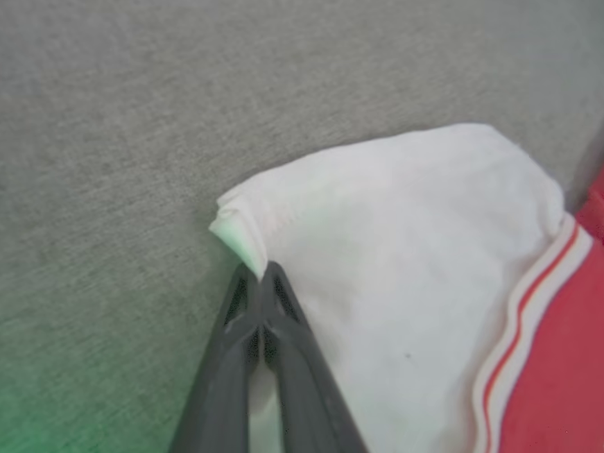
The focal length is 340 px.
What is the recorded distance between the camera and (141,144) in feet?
0.368

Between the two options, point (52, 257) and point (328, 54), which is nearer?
point (52, 257)

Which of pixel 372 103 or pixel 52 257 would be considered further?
pixel 372 103

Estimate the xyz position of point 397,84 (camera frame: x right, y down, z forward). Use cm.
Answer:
(4.7, -7.2, 17.7)

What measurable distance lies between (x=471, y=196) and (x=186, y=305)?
0.390 feet

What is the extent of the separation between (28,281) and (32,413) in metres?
0.036

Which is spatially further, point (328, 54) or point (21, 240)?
point (328, 54)

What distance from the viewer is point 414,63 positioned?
0.185 m

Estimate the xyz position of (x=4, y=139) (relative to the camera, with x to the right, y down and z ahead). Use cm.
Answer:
(-9.0, -2.6, 9.2)

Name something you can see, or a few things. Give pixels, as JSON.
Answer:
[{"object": "white sleeve", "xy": [387, 272]}]

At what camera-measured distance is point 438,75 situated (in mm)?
191

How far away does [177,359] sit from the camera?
0.104m

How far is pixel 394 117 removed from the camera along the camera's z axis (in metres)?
0.171

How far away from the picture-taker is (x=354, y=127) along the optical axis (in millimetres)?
158

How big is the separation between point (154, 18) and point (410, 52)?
0.429 feet

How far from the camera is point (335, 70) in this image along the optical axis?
6.29 inches

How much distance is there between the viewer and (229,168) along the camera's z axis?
12.6 cm

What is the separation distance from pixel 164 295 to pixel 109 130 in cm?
5.9
